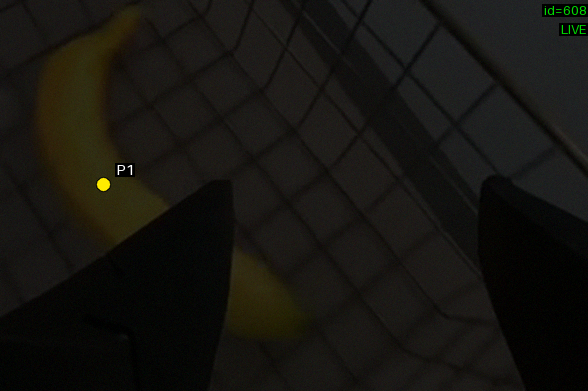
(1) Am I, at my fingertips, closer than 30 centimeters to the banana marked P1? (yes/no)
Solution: yes
